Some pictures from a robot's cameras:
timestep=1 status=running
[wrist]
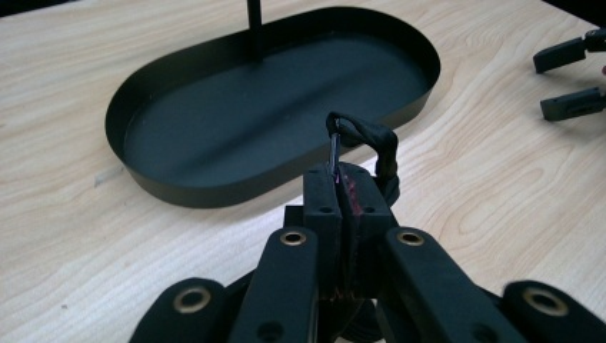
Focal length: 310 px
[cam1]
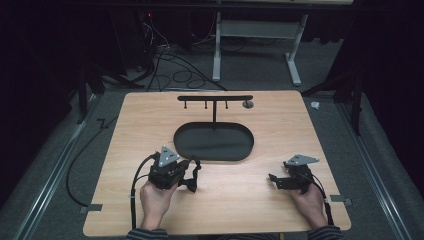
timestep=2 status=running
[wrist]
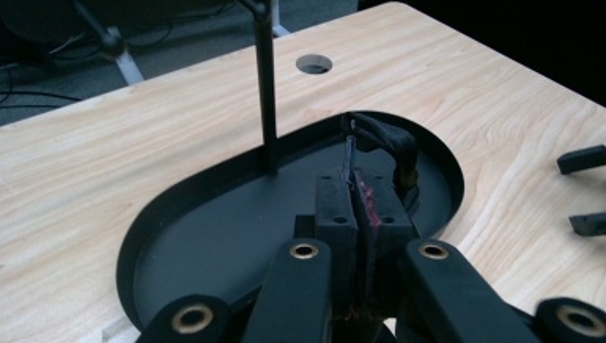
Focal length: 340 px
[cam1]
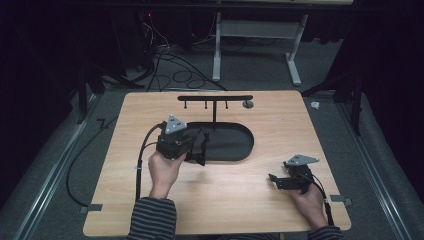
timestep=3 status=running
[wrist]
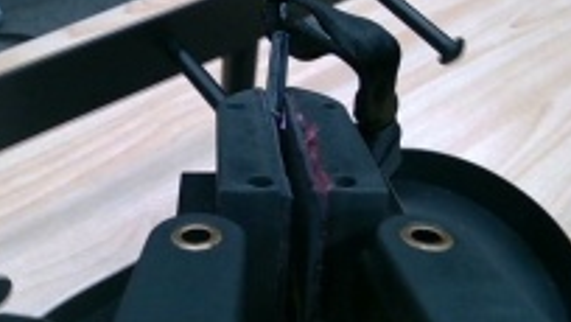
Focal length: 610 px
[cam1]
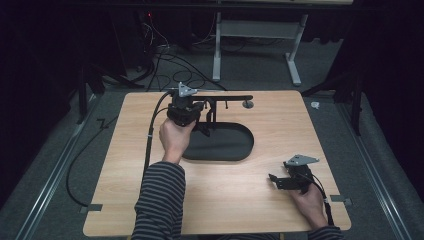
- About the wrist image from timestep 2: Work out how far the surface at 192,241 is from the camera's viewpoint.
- ~0.281 meters
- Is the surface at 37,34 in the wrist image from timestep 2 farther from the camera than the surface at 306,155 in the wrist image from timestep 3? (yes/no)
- Yes
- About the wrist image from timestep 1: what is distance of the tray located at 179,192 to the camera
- ~0.203 meters
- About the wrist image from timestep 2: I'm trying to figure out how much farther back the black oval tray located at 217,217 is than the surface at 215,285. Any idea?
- ~0.039 meters
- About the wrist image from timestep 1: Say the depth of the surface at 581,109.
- ~0.263 meters
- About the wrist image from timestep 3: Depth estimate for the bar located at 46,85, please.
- ~0.135 meters
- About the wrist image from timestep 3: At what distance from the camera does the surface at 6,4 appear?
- ~1.274 meters
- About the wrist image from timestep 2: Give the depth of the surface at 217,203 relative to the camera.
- ~0.305 meters
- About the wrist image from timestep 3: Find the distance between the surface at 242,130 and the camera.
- ~0.098 meters
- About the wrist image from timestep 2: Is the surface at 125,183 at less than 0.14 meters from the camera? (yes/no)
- No
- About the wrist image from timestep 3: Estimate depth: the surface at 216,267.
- ~0.067 meters
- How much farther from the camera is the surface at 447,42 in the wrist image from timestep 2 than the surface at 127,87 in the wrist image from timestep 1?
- 0.262 meters
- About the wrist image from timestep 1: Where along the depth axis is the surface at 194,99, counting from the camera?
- ~0.279 meters
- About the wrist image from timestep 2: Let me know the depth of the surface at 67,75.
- ~1.442 meters
